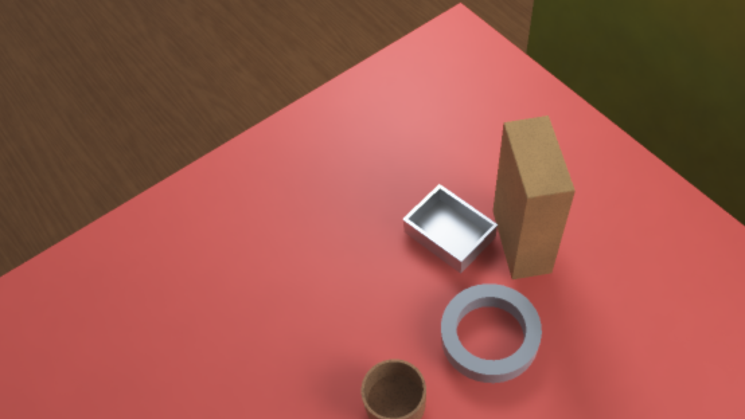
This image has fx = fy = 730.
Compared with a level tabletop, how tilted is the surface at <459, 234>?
0 deg.

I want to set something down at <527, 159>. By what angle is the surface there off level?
0 deg.

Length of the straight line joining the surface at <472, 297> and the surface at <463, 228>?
11 cm.

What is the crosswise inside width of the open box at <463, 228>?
6 cm.

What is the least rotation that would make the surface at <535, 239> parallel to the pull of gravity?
0 deg.

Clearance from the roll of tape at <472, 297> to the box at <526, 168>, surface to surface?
2 cm.

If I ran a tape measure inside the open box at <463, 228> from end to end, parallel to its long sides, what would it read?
8 cm.

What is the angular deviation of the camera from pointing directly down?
35 deg.

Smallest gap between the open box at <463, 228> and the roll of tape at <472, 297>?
3 cm.

